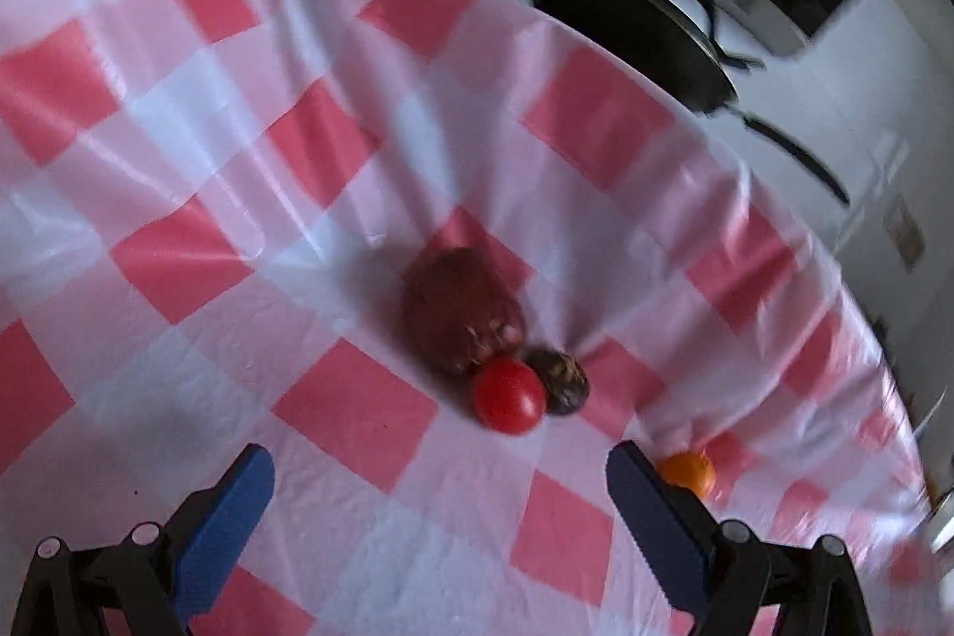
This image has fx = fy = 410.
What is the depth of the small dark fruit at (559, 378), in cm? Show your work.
Real span ≈ 4.0 cm
Endpoints: (545, 347), (575, 412)
Span in pixels = √((575 - 545)² + (412 - 347)²) = 72 px
Distance from the camera = focal length · real span / span in pixels = 410 · 4.0 / 72 = 22.8 cm
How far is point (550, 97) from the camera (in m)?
0.166
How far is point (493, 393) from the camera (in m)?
0.176
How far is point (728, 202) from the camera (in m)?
0.153
